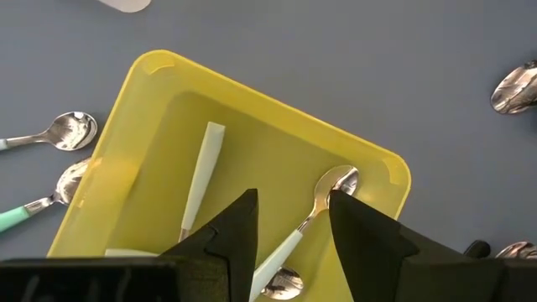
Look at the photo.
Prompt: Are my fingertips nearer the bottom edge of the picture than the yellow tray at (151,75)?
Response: Yes

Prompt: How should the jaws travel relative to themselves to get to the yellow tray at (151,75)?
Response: Left by 8.6 centimeters, then up by 4.3 centimeters, then forward by 8.1 centimeters

